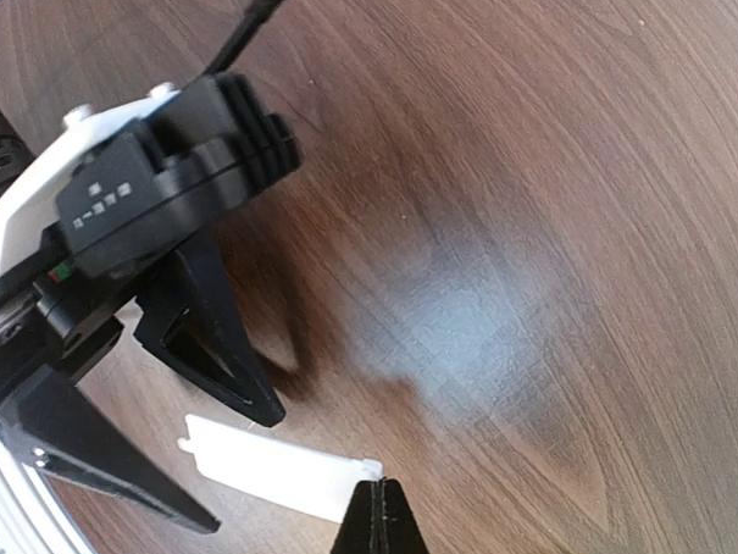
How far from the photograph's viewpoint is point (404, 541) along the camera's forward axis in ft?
0.213

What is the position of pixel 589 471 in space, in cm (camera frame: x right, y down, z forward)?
(11.5, 10.2, 17.9)

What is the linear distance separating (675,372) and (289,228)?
219mm

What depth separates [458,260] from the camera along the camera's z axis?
0.188 metres

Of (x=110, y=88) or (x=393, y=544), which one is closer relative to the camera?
(x=393, y=544)

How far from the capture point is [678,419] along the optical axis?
0.586ft

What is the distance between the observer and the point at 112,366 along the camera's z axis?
0.623 ft

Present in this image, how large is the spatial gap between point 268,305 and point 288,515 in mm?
107

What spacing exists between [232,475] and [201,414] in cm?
8.8

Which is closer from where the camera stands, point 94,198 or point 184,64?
point 94,198

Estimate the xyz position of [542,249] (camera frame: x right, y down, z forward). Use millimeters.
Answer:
(83, -13, 187)

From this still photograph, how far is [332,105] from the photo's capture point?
194mm

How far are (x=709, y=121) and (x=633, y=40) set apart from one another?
2.78 inches

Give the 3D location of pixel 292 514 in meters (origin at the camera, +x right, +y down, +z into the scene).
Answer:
(-0.039, 0.119, 0.183)

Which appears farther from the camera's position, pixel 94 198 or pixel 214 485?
pixel 214 485

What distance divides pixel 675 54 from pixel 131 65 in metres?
0.346

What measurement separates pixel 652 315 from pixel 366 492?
0.182 meters

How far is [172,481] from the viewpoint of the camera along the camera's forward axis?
10.4cm

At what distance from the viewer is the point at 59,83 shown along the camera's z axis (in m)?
0.203

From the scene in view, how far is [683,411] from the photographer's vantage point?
17.9 cm

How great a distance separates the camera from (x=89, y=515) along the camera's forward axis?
0.606 ft

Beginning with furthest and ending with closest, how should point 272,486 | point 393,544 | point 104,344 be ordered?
point 104,344 > point 272,486 > point 393,544

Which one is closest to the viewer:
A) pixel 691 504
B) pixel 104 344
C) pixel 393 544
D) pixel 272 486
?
pixel 393 544
